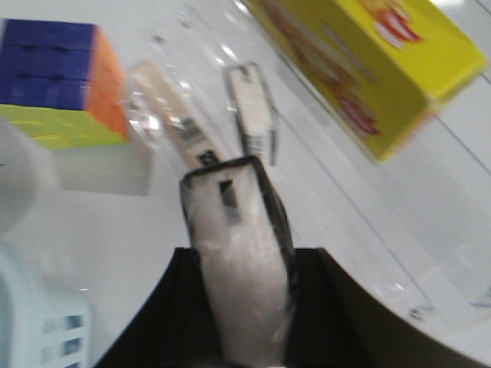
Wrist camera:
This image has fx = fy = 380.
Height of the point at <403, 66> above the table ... 234 millimeters
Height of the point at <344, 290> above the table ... 295 millimeters
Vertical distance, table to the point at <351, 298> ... 299 millimeters
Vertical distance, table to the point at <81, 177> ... 0 millimeters
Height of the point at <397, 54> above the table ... 235 millimeters
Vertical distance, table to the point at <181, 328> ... 299 millimeters
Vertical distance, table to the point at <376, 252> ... 0 millimeters
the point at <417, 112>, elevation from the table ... 217 millimeters
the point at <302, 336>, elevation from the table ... 301 millimeters
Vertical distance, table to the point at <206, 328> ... 291 millimeters
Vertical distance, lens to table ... 391 millimeters
